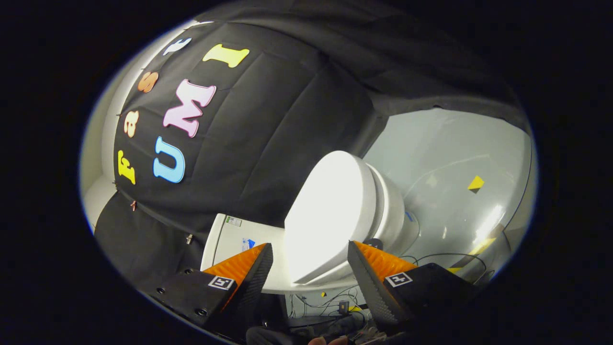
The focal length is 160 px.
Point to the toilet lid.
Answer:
(330, 215)

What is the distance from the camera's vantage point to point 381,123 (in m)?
0.956

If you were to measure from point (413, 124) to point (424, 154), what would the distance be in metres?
0.240

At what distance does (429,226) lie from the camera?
1.503 feet

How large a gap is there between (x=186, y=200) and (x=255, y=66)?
1.086 meters

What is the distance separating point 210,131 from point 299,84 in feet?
1.910

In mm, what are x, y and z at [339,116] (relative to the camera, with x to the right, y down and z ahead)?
(172, -430, 859)

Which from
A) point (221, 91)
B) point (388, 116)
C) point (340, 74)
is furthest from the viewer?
point (388, 116)

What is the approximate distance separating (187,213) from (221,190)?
44.2 centimetres

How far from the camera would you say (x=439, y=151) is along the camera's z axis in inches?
20.18

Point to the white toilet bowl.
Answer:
[395, 211]

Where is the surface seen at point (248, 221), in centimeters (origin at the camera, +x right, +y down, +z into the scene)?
(-24.4, 19.2, 56.3)

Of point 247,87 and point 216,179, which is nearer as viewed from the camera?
point 247,87

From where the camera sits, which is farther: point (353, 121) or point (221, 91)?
point (353, 121)

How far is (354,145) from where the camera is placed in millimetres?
978

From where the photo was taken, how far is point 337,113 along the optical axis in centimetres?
85.0

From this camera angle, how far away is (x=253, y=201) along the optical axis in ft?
3.213

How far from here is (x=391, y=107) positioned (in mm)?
855

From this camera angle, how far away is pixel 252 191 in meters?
0.948
